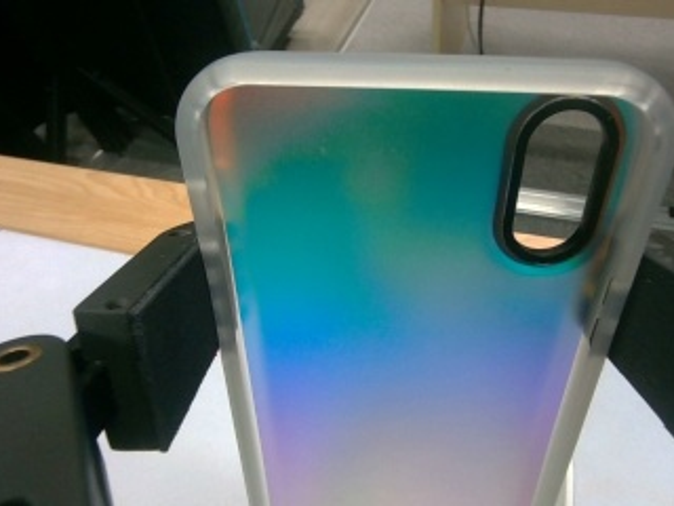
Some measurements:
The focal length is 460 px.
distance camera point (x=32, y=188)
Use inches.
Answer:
20.0
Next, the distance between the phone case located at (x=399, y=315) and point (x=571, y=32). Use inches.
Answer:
78.0
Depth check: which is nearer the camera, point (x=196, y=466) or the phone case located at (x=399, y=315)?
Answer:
phone case located at (x=399, y=315)
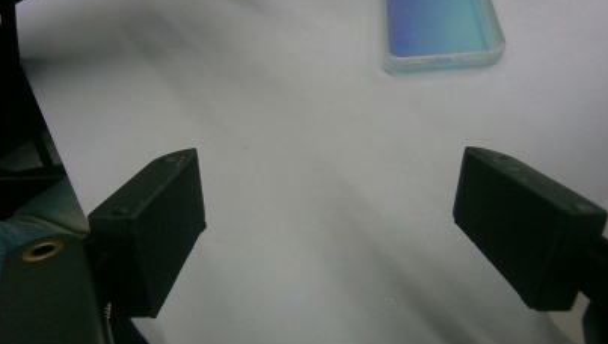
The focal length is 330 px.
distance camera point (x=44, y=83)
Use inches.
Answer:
12.2
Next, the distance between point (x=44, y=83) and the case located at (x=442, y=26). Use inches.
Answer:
13.9
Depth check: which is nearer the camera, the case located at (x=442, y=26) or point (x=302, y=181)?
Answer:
point (x=302, y=181)
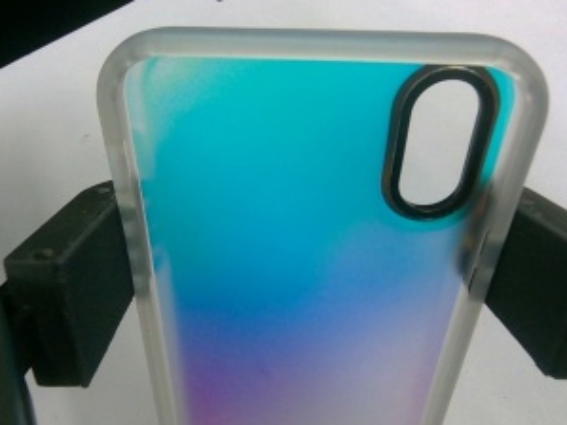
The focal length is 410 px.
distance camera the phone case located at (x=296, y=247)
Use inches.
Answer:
3.1
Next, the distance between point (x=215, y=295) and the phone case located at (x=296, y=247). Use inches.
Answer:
0.8
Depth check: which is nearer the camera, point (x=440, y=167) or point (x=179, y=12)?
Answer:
point (x=440, y=167)
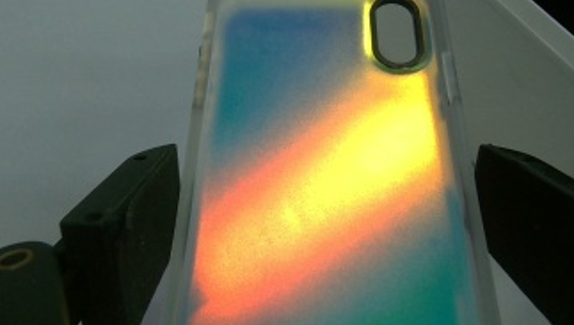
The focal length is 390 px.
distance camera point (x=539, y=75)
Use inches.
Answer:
10.1
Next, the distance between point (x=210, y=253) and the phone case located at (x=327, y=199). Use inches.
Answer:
1.1
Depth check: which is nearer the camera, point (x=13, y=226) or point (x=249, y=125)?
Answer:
point (x=249, y=125)
